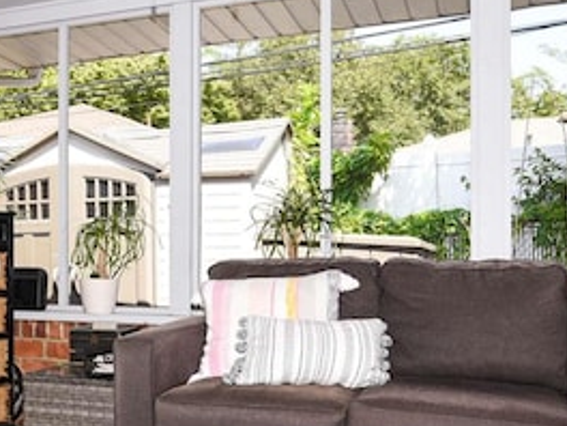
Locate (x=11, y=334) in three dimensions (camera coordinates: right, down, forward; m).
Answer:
(-1.50, 0.67, 3.71)

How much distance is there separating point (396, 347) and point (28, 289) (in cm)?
235

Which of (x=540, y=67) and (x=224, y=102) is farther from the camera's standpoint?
(x=224, y=102)

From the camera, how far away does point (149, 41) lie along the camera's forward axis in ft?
14.9

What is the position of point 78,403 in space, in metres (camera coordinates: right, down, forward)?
(-0.97, 0.89, 3.18)

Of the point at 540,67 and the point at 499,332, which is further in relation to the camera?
the point at 540,67

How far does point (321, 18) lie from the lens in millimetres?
3995

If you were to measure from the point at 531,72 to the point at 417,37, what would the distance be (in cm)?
65

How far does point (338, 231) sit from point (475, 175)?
0.76 m

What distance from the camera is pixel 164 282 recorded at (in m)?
4.17

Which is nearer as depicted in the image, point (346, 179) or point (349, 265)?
point (349, 265)

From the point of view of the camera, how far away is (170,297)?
4.07 metres

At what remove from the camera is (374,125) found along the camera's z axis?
156 inches

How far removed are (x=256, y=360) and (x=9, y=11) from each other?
305 cm

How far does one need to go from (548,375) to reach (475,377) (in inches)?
10.4

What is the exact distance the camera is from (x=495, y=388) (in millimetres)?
2660

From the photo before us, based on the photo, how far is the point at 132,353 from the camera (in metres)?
2.60

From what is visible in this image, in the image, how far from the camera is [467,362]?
285 centimetres

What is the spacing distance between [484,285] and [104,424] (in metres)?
1.79

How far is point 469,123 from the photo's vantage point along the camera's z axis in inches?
148

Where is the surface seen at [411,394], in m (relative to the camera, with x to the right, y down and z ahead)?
(0.44, 0.64, 2.51)

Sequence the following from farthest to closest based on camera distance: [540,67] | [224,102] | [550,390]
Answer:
[224,102] → [540,67] → [550,390]

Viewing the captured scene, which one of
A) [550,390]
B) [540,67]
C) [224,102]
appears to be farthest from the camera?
[224,102]
